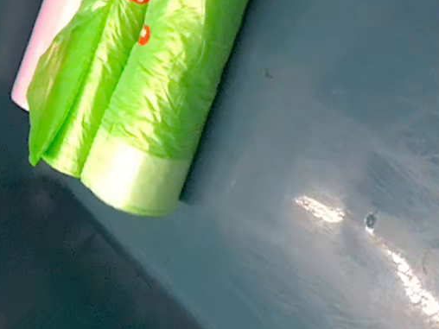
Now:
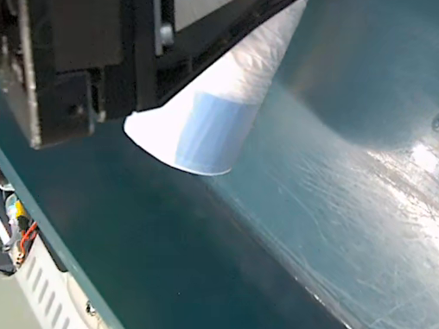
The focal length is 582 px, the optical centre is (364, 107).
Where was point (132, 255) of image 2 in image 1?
out of view
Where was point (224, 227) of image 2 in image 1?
[170, 324]
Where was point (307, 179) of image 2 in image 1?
[249, 274]
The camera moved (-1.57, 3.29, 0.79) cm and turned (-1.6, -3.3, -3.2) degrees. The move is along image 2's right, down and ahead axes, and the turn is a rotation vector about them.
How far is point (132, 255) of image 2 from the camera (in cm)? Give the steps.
Same point in image 1: out of view, so can't triangulate
Estimated depth ≈ 27.2 cm
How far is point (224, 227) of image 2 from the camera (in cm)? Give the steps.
Same point in image 1: (170, 324)
Lens distortion: small, but non-square pixels can throw off triangulation
Estimated depth ≈ 30.0 cm
